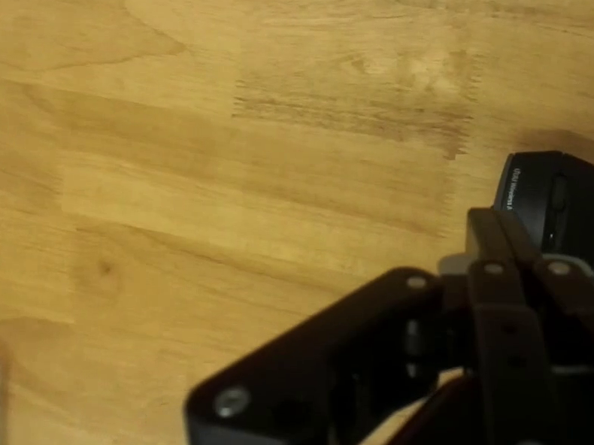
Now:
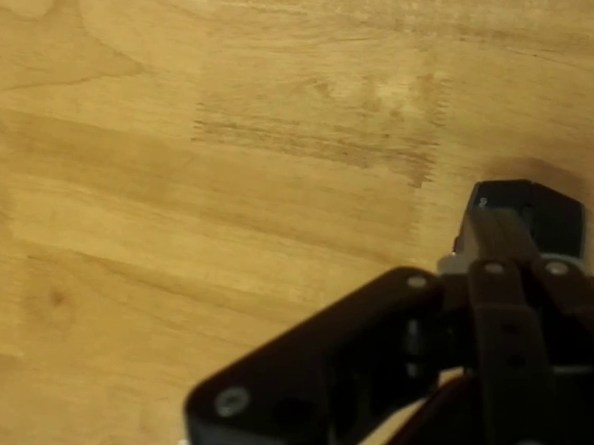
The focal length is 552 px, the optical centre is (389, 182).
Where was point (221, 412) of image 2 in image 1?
on the gripper
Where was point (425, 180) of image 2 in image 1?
[459, 153]
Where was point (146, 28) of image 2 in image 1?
[186, 8]
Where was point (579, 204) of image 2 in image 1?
out of view
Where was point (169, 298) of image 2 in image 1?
[212, 267]
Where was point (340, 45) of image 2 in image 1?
[376, 23]
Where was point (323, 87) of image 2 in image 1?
[359, 64]
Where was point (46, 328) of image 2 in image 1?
[95, 296]
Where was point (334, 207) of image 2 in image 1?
[370, 179]
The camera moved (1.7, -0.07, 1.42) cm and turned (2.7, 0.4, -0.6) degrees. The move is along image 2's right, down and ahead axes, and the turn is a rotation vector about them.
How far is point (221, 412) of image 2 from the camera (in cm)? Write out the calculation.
In image 1: it moves with the camera, so can't triangulate
Depth ~ 8.3 cm
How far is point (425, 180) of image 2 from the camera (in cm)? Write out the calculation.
In image 1: (459, 153)
Lens distortion: small
Without the rotation = (459, 153) rotated by (-2.7, -0.4, 0.6) degrees = (455, 180)
Disparity in x = 455 - 425 = 30 px
Pixels from centre = 455 - 389 = 66 px
Depth = (focal length * move right - pixels from centre * move ahead) / disparity = (552 * 1.7 - 66 * 1.42) / 30 = (938.4 - 93.72) / 30 = 844.68 / 30 = 28.2 cm
